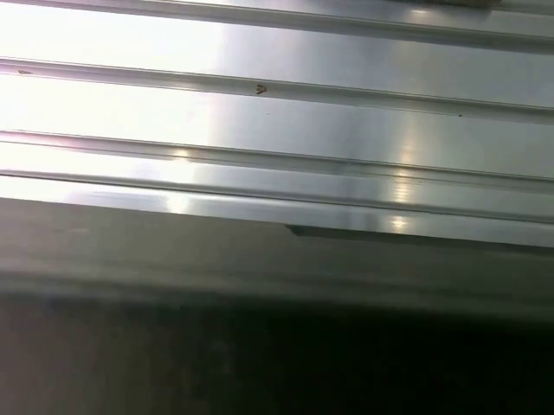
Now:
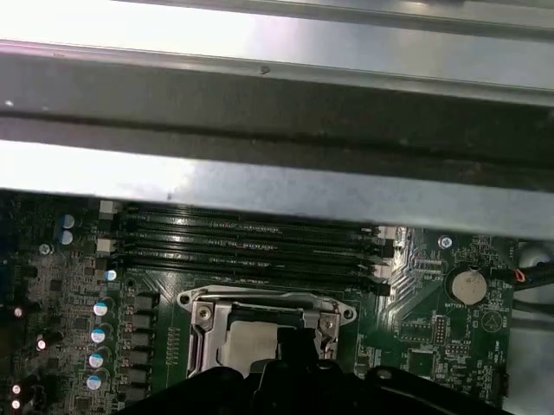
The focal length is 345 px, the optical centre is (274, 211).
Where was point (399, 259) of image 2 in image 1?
hidden
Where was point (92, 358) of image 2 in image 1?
out of view
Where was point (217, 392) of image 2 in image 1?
on the gripper
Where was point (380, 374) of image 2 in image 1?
on the gripper
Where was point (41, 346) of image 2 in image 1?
out of view
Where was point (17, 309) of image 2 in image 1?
out of view
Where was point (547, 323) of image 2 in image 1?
out of view
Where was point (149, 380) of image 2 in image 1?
out of view
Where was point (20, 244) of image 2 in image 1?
out of view
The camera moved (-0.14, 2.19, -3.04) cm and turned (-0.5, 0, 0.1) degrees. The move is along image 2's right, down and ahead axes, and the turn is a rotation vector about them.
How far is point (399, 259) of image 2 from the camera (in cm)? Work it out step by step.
Match in image 1: hidden, so can't triangulate
Estimated depth ≈ 19.7 cm
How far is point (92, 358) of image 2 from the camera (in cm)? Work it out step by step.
Match in image 1: out of view, so can't triangulate
Estimated depth ≈ 18.6 cm
